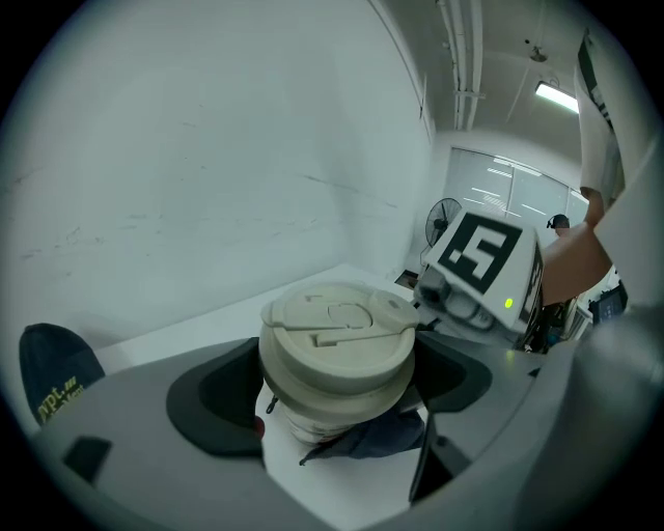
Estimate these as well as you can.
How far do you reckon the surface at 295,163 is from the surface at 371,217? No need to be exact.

About 0.54 m

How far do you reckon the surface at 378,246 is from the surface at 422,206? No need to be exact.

About 1.37 m

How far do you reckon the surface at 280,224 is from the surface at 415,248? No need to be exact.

About 1.95 m

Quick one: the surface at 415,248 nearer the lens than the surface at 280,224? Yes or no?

No

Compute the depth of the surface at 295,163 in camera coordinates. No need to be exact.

About 0.38 m

